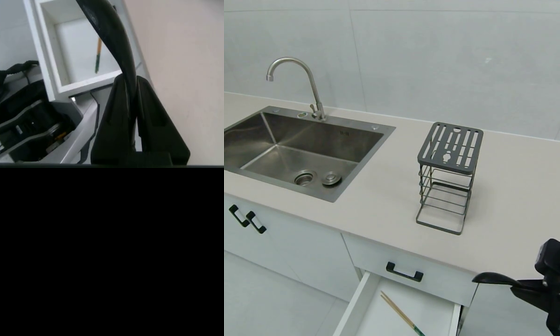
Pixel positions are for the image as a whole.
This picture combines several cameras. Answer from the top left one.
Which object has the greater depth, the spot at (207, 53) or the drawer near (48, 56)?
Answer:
The drawer near (48, 56), it's more distant.
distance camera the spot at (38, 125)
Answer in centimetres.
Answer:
Its depth is about 80.9cm.
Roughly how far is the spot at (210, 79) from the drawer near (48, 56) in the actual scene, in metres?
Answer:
Estimated: 0.459m.
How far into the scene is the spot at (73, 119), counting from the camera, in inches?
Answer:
Around 31.3in.
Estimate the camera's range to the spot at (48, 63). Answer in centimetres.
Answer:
About 49.2cm from the camera.
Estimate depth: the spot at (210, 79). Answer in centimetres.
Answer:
Around 24.4cm.
